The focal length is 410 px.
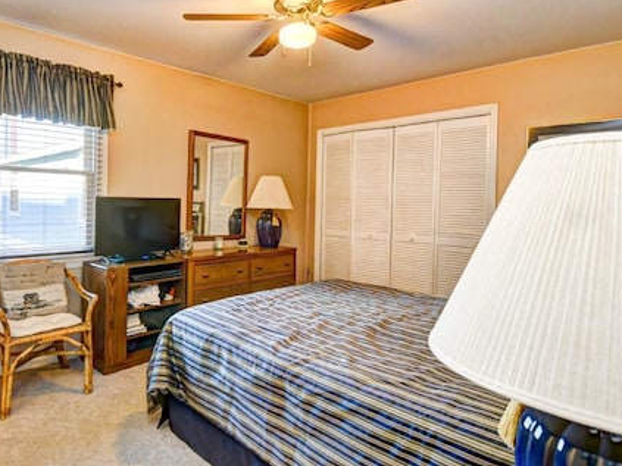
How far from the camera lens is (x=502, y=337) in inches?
22.4

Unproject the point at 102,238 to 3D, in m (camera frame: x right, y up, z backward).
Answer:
(-1.67, -0.05, -3.11)

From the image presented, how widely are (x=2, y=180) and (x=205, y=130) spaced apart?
1880mm

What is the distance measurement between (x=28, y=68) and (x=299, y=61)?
7.14ft

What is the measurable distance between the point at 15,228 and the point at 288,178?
9.85 feet

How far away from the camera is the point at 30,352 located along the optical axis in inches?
96.9

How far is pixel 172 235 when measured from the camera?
359 centimetres

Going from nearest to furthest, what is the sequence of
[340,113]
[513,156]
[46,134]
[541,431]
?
[541,431] < [46,134] < [513,156] < [340,113]

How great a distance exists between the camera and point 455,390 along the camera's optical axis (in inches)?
65.0

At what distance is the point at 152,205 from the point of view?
3.42 metres

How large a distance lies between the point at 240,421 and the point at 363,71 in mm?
3243

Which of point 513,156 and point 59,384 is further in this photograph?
point 513,156

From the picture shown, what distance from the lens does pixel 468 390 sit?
5.43 feet

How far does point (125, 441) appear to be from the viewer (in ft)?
7.35

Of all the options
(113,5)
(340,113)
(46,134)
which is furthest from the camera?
(340,113)

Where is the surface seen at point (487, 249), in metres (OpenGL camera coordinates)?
(0.25, -0.02, -0.65)

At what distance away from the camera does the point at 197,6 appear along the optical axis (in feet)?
8.20

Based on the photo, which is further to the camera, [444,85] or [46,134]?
[444,85]

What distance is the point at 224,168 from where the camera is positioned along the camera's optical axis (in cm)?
427

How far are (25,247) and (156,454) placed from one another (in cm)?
185

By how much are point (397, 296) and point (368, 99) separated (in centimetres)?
251

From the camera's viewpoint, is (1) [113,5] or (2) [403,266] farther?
(2) [403,266]

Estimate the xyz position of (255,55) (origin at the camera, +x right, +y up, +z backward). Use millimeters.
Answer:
(-395, 1242, -2772)
